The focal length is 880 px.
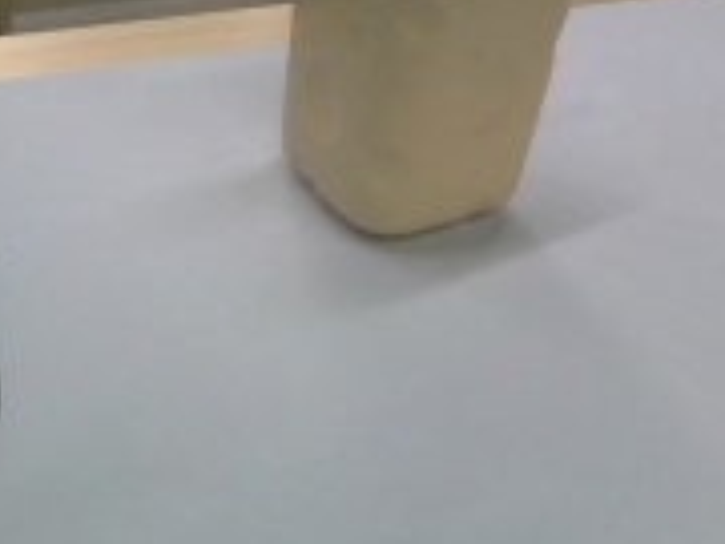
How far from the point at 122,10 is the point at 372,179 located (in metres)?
1.427

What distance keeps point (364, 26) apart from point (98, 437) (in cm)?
15.5

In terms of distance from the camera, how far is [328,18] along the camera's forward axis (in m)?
0.305

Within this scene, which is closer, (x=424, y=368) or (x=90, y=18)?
(x=424, y=368)

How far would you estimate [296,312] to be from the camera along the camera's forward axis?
299 millimetres

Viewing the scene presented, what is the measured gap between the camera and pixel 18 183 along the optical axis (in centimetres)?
33.4

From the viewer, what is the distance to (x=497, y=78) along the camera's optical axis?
0.307 meters

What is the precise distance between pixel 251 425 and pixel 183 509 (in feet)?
0.114

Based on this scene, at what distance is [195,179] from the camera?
354 millimetres

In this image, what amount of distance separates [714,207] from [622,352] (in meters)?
0.126

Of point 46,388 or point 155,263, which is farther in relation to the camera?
point 155,263

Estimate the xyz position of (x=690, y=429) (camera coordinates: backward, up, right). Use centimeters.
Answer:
(-28.3, -4.8, 10.1)

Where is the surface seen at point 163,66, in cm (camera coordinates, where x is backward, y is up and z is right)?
(-43.1, 10.4, -10.1)

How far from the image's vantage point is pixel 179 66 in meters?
0.434

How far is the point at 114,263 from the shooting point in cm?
30.3

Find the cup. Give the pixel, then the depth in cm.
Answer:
[420, 70], 28.8 cm

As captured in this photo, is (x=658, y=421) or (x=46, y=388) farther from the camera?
(x=658, y=421)

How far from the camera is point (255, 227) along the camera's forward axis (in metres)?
0.333
